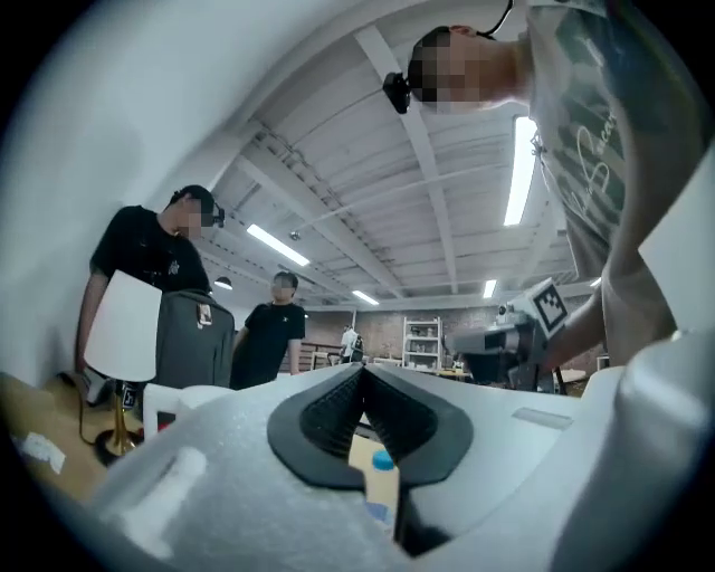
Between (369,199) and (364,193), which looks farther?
(364,193)

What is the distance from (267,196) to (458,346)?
3042mm

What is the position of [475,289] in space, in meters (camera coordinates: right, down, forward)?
(3.259, 0.170, 4.206)

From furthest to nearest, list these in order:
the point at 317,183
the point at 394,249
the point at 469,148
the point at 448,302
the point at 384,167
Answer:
the point at 448,302
the point at 394,249
the point at 317,183
the point at 384,167
the point at 469,148

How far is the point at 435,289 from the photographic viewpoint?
4706 millimetres

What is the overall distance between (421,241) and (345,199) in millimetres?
1574

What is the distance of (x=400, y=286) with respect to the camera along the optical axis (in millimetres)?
4662

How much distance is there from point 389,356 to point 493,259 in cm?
392.4

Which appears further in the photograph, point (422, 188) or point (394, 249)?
point (394, 249)

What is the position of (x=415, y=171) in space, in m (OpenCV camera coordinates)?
(0.656, -1.327, 1.724)

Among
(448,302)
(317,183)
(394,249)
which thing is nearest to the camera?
(317,183)

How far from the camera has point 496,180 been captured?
1499 mm

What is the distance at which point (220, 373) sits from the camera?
42.2cm

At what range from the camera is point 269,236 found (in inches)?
92.25

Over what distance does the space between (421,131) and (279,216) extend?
2586 millimetres

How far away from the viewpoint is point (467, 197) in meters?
1.858

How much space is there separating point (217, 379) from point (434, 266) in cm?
403.7

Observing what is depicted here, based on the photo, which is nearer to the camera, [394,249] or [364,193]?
[364,193]

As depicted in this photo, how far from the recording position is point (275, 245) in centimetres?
253.0

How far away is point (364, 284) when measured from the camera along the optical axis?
5208 mm

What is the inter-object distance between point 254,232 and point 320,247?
157.2 cm

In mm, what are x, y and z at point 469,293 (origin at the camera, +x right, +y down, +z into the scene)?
(3170, 270, 4348)

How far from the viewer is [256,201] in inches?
96.09
